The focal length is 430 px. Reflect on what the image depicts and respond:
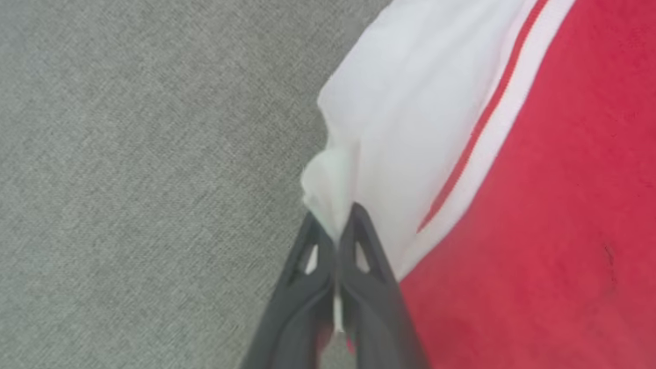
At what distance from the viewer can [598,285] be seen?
0.156 metres

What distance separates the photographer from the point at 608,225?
0.157 metres

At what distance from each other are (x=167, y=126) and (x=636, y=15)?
0.632ft

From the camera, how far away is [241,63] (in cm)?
18.0

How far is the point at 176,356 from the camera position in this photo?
0.183m

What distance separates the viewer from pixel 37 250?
0.640 feet

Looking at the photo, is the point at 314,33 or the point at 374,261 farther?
the point at 314,33

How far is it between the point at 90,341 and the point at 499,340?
6.68 inches

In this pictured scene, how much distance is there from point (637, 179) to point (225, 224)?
0.164 meters

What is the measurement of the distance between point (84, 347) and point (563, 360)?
0.196m

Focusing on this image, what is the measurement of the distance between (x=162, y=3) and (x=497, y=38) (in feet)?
0.458

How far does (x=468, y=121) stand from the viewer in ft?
0.515

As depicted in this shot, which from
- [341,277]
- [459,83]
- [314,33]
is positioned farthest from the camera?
[314,33]

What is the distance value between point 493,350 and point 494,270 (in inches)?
1.22

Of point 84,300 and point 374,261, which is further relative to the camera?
point 84,300

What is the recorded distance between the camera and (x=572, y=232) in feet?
0.517

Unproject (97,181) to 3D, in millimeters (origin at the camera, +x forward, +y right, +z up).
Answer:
(191, -98, 2)

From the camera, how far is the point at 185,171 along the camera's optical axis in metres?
0.183

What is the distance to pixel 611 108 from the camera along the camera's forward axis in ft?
0.516

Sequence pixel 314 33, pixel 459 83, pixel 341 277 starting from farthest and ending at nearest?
pixel 314 33
pixel 459 83
pixel 341 277

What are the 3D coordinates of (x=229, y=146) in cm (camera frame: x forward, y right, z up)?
(18.0, -4.0, 1.6)

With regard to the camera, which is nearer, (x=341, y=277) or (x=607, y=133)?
(x=341, y=277)

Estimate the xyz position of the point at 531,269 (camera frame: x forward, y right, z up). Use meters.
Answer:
(0.157, 0.077, -0.032)
